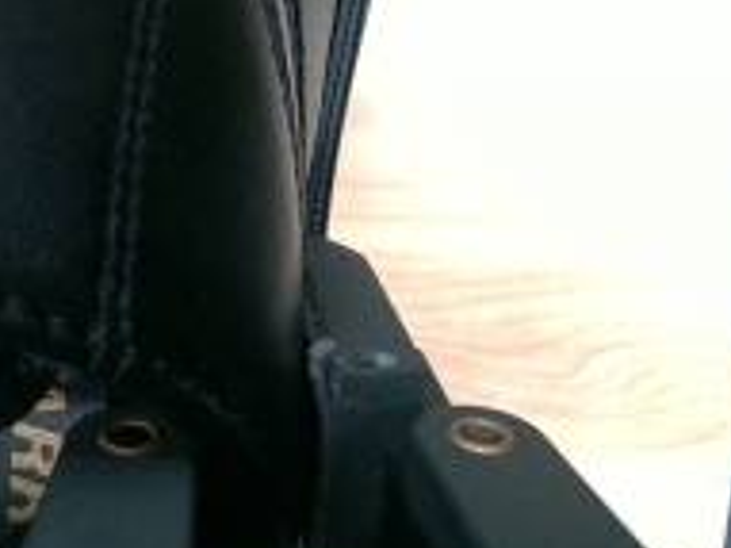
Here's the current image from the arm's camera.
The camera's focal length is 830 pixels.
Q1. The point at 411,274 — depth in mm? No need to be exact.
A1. Estimated at 301 millimeters.

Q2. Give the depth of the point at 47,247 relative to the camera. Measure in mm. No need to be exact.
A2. 65 millimeters or so.

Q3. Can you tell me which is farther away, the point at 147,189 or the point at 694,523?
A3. The point at 694,523 lies farther out.

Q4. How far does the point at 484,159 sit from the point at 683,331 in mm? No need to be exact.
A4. About 86 millimeters apart.

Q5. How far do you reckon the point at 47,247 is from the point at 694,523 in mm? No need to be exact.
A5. About 296 millimeters.

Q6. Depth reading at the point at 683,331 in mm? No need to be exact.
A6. Close to 301 millimeters.

